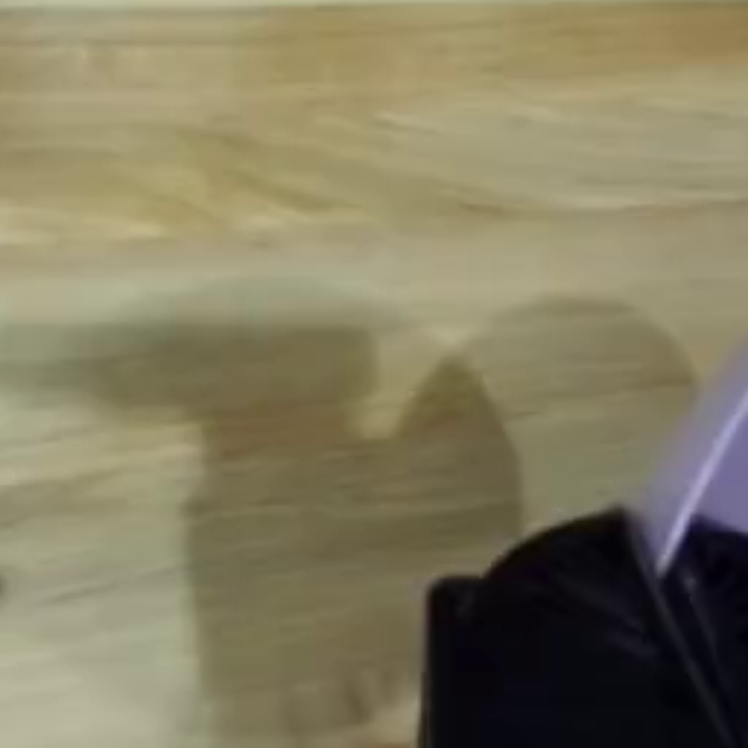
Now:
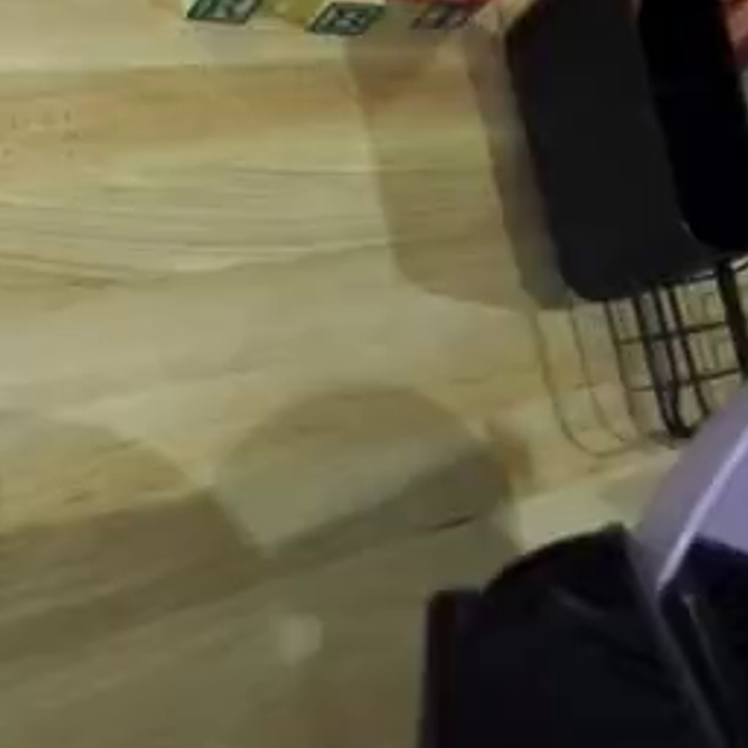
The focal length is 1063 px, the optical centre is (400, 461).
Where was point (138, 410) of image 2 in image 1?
[513, 339]
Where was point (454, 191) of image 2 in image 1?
out of view
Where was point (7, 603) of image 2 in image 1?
[372, 501]
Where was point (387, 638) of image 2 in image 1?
hidden
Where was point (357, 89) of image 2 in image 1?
out of view
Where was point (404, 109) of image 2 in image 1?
out of view
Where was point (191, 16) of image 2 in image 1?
out of view
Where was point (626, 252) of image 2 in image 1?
out of view
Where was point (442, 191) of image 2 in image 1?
out of view
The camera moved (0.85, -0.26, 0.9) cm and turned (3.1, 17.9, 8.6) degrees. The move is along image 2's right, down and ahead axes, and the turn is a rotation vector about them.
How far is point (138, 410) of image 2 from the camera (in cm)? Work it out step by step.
Match in image 1: (513, 339)
Lens distortion: small
With the camera's turn undone = (513, 339) rotated by (-3.1, -17.9, -8.6) degrees = (163, 405)
Shift in x = 163 − 138 = 25 px
Pixels from centre = 163 − 400 = -237 px
Depth = (focal length × move right − pixels from centre × move ahead) ÷ shift = (1063 × 0.85 − (-237) × 0.9) ÷ 25 = (903.55 − (-213.3)) ÷ 25 = 1116.85 ÷ 25 = 44.7 cm
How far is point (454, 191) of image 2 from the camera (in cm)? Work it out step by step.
Match in image 1: out of view, so can't triangulate
Depth ≈ 53.7 cm
